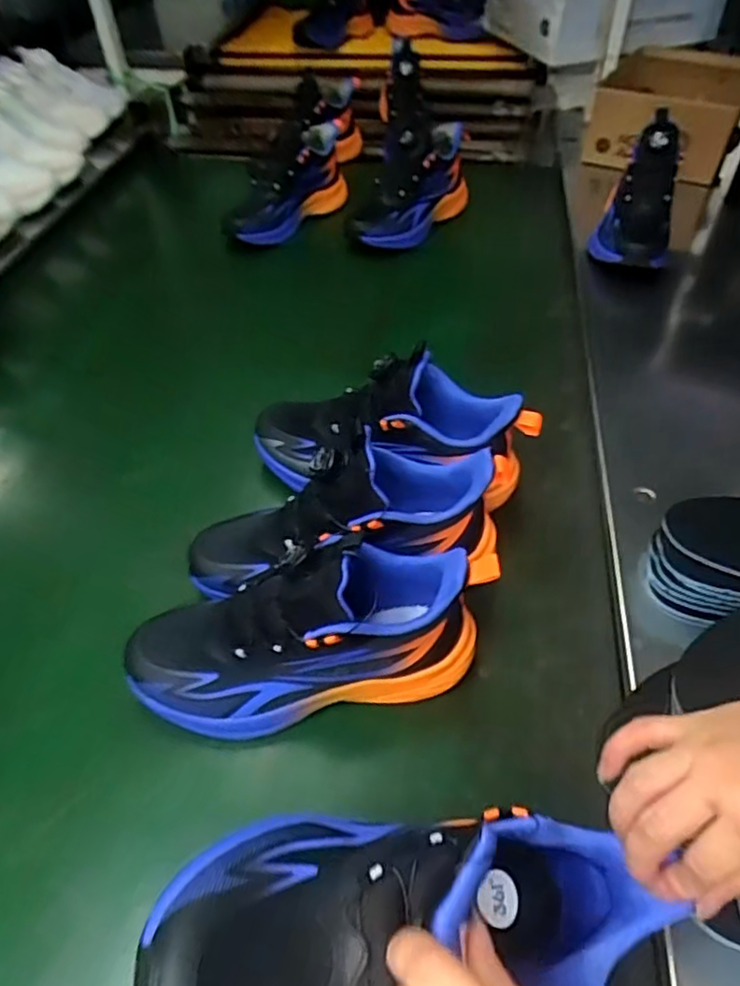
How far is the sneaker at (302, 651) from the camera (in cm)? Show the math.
Edge pixels: (126, 679), (463, 602)
Actual span across the view ≈ 23.8 cm
Span in pixels = √((463 - 126)² + (679 - 602)²) = 346 px
Focal length ≈ 630 px
Depth = focal length × actual span / span in pixels = 630 × 23.8 / 346 = 43.3 cm
